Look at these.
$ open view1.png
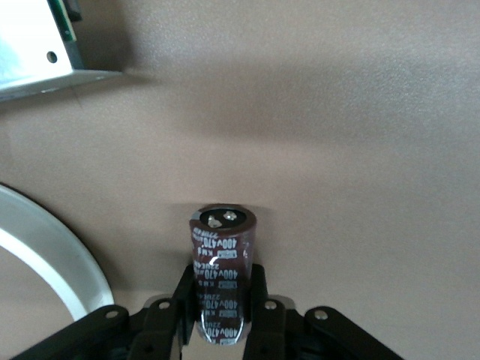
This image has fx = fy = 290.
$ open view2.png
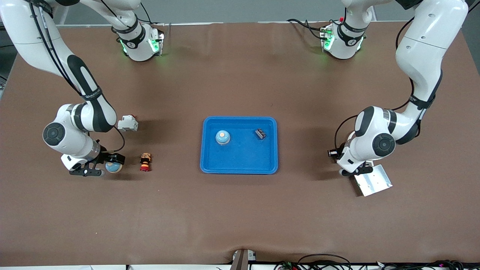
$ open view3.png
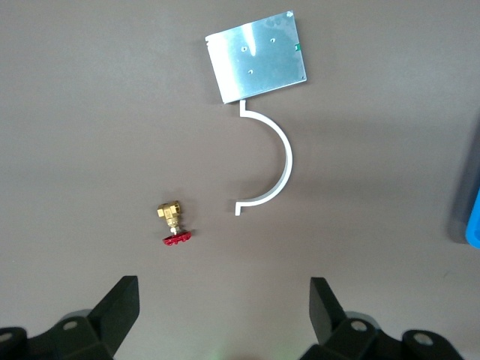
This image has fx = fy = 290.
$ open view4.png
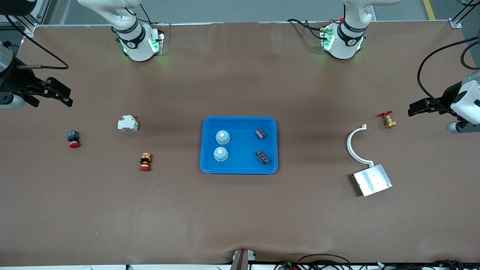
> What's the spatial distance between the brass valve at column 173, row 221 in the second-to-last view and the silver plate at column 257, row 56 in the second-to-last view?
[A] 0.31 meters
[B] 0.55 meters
[A] 0.31 meters
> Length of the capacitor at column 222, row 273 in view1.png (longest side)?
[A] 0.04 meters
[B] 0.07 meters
[B] 0.07 meters
